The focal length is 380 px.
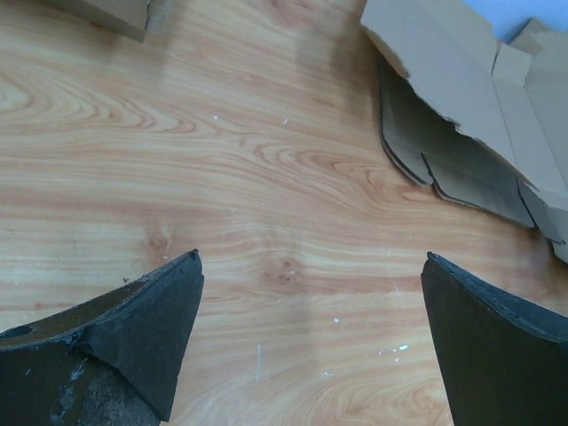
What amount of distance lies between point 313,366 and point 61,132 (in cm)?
22.7

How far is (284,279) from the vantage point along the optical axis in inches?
11.23

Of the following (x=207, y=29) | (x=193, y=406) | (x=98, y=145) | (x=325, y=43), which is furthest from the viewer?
(x=325, y=43)

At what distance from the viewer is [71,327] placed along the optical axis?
0.080m

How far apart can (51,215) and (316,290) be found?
181mm

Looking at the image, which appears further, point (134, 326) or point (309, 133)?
point (309, 133)

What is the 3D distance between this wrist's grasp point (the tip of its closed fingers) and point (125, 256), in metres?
0.142

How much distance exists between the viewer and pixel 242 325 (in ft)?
0.849

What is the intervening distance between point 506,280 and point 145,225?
38.2 cm

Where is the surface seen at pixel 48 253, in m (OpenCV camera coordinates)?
(-0.131, 0.023, 0.223)

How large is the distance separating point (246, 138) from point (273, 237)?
0.084m

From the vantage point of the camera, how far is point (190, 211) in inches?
10.65

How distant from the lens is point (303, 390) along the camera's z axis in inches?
10.29

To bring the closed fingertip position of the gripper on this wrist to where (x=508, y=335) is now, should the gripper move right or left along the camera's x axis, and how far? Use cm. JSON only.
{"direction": "right", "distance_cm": 3.8}

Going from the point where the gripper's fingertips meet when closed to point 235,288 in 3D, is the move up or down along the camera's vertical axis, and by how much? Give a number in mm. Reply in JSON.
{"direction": "down", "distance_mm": 33}

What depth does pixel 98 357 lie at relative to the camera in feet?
0.260

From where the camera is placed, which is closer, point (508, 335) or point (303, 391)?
point (508, 335)

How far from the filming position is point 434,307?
130mm

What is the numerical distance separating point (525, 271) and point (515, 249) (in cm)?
2.8

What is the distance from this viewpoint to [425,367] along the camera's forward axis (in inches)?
12.46

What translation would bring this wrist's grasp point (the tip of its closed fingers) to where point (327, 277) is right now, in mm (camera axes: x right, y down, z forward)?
(24, 32, 154)

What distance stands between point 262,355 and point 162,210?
0.384 feet

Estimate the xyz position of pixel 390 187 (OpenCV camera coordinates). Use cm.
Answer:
(10.6, -2.5, 37.4)

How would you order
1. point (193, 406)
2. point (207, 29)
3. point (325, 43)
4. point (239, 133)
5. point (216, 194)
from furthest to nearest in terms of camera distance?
1. point (325, 43)
2. point (207, 29)
3. point (239, 133)
4. point (216, 194)
5. point (193, 406)

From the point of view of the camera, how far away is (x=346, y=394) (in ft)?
0.903

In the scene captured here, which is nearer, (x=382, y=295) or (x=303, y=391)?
(x=303, y=391)

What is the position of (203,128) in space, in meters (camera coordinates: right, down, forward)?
(-0.061, -0.065, 0.299)
